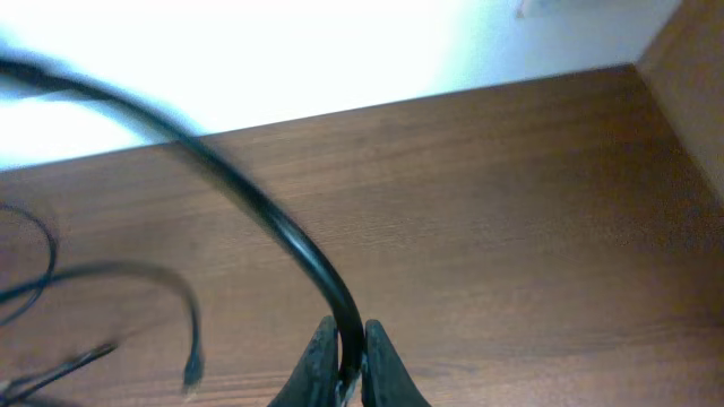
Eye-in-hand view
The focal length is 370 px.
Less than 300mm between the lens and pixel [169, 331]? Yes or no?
no

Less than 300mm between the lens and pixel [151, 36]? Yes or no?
no

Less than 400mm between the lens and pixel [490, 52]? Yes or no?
no

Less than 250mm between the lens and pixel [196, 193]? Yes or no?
no

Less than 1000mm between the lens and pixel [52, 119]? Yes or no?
yes

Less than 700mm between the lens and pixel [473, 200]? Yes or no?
yes

